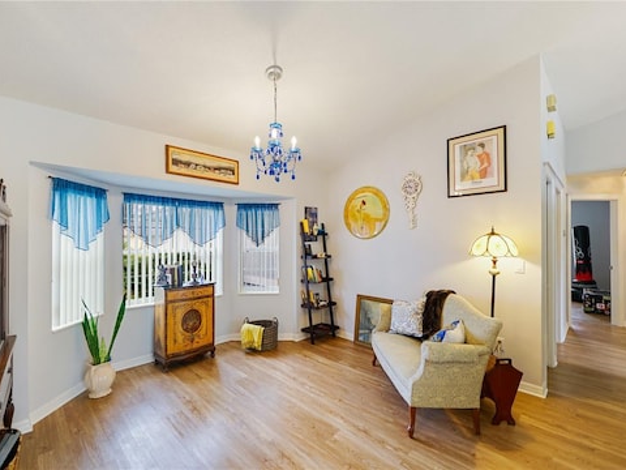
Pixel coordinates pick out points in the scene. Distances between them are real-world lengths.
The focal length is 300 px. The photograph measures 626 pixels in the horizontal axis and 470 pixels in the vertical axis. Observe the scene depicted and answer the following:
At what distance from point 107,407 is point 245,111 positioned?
3.05 m

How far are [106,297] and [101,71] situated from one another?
2324 millimetres

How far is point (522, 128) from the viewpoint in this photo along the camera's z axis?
2946 millimetres

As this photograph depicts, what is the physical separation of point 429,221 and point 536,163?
1.16 meters

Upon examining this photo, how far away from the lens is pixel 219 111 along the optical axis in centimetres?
301

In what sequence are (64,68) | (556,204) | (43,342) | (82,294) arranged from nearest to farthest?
1. (64,68)
2. (43,342)
3. (82,294)
4. (556,204)

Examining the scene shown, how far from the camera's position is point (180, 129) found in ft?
10.4

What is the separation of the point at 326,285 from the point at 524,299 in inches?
101

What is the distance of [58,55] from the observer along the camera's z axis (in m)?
2.05

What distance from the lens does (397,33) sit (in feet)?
7.74

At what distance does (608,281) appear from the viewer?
695 centimetres

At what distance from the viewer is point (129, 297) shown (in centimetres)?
358

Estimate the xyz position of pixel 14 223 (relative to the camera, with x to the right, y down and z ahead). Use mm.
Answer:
(-2320, -86, 2297)

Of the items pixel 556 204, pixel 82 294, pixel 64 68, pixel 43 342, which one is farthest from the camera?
pixel 556 204

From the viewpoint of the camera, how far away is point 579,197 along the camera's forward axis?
5.33 metres

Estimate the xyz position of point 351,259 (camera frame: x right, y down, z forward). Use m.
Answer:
(0.57, 0.36, 4.50)

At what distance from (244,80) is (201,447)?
291 cm

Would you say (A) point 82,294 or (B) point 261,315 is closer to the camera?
(A) point 82,294

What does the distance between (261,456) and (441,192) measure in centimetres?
311

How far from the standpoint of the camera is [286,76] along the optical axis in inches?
105

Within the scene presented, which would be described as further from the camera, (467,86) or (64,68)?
(467,86)

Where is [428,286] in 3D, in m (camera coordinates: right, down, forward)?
(1.38, 0.62, 3.64)
